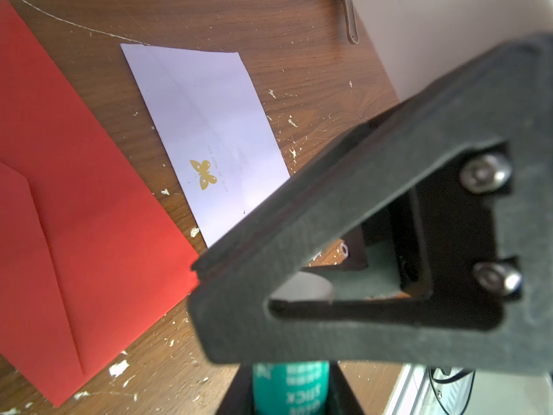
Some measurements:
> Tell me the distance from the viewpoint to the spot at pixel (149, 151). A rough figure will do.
19 centimetres.
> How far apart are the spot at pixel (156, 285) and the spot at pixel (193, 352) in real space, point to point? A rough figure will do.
Straight line: 5 centimetres.
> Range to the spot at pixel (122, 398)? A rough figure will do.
About 14 centimetres.
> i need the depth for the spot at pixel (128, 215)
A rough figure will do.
17 centimetres or so.
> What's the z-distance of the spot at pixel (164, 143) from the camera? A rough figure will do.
Around 20 centimetres.
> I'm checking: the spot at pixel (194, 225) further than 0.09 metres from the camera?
yes
